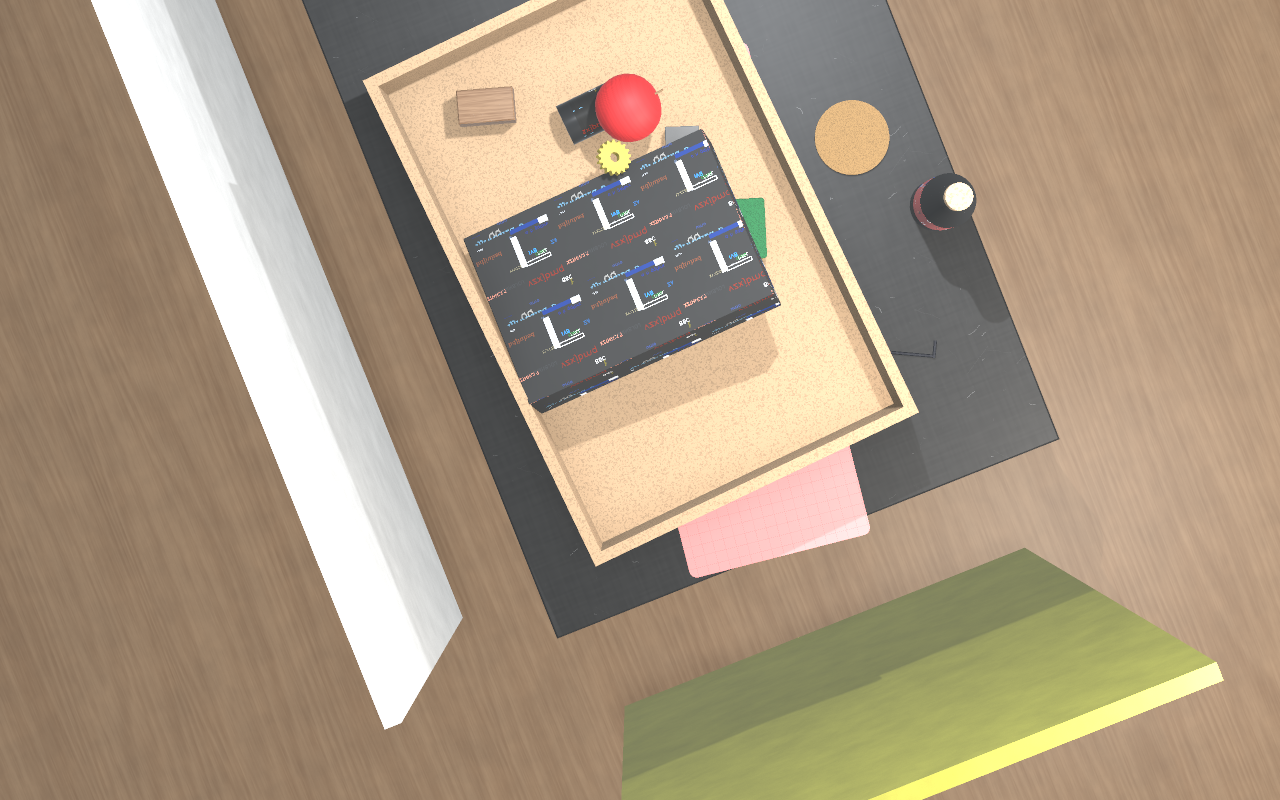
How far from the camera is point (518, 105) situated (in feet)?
10.22

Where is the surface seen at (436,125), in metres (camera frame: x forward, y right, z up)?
(3.116, -0.235, 0.317)

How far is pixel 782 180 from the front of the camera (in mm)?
3118

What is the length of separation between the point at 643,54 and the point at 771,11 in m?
0.16

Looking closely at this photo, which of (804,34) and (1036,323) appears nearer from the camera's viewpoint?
(804,34)

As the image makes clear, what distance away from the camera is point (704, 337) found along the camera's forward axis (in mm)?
3025

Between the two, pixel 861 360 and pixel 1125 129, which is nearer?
pixel 861 360

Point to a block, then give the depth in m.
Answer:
[486,106], 3.068 m

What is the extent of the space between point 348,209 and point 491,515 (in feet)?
1.66

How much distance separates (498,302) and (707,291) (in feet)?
0.79

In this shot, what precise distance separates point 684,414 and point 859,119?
1.300ft

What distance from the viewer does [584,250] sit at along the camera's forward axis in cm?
302.8

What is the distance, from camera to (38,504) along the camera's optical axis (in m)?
4.06

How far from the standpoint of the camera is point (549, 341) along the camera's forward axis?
301.6cm

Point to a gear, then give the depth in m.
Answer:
[607, 160], 3.020 m

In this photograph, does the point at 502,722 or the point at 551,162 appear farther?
the point at 502,722

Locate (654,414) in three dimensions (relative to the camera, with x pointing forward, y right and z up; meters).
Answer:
(3.126, 0.017, -0.017)

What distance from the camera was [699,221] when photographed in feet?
9.86

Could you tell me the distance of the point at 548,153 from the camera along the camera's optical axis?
311.7 cm
